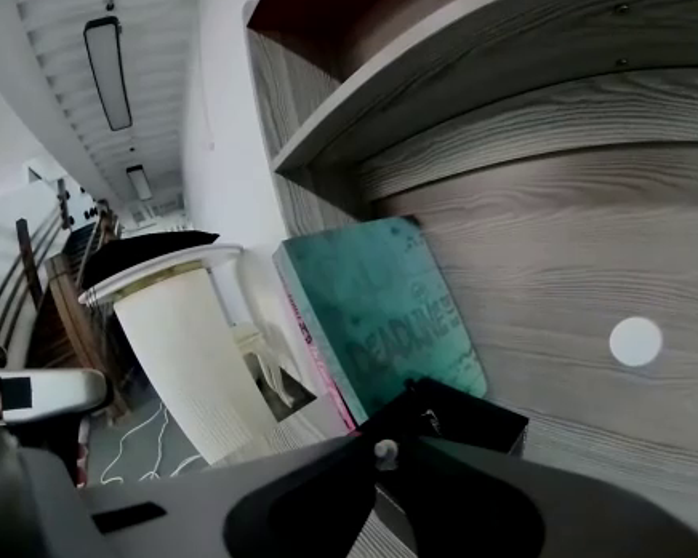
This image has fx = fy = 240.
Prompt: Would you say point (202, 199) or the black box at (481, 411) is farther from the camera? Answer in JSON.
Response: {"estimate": "point (202, 199)"}

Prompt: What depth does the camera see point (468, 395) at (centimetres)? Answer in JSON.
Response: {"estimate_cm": 13.9}

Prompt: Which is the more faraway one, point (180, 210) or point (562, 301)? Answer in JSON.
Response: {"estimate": "point (180, 210)"}

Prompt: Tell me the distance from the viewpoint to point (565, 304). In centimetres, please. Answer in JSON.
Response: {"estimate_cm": 17.0}

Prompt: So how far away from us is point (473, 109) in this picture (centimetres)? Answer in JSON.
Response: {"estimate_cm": 18.2}

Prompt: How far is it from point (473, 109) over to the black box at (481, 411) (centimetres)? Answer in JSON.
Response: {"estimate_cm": 24.9}

